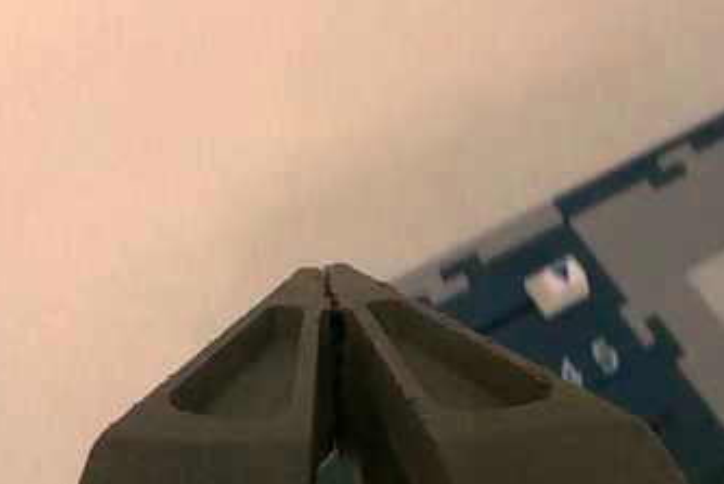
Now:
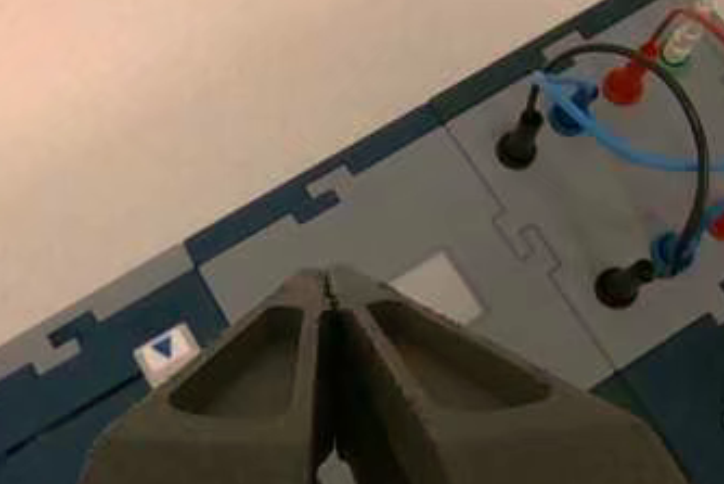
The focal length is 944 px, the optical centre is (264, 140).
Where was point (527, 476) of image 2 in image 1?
on the gripper
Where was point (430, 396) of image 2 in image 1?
on the gripper
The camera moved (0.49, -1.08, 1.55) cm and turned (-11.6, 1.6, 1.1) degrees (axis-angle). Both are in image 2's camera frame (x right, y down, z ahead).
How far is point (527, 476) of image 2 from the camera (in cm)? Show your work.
Same point in image 1: it moves with the camera, so can't triangulate
Estimated depth ≈ 7.6 cm
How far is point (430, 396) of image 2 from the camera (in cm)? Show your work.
Same point in image 1: it moves with the camera, so can't triangulate
Estimated depth ≈ 9.2 cm
